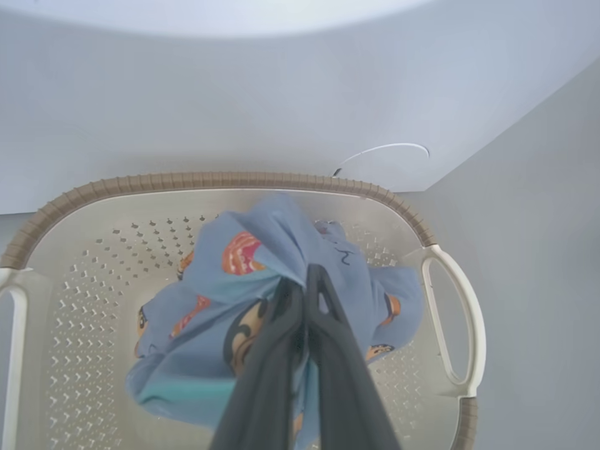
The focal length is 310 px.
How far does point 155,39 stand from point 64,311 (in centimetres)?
19.7

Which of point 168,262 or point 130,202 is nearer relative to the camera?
point 130,202

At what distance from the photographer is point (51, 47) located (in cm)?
15.6

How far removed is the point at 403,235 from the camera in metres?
0.259

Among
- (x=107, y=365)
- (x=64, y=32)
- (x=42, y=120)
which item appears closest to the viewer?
(x=64, y=32)

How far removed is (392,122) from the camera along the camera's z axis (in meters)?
0.269

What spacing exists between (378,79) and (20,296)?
27.3cm

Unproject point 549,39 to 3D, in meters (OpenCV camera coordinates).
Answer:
(0.177, -0.132, 0.207)

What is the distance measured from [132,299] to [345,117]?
0.260 metres

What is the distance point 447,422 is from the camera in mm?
199

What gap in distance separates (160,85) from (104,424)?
10.05 inches

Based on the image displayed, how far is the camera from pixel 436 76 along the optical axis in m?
0.225

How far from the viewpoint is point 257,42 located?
6.97 inches

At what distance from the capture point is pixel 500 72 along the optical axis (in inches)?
9.11

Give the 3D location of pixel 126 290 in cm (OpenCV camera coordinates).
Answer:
(-16.4, 6.3, 29.3)

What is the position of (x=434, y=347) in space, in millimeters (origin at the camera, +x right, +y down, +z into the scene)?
(105, 96, 229)

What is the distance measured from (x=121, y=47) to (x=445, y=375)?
0.291 metres

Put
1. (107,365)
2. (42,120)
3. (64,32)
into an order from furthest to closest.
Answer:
1. (107,365)
2. (42,120)
3. (64,32)

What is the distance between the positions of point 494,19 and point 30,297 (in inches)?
13.42

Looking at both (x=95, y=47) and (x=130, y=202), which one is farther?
(x=130, y=202)

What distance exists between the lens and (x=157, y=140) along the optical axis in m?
0.237

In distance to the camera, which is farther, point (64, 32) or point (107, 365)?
point (107, 365)

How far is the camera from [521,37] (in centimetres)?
20.1
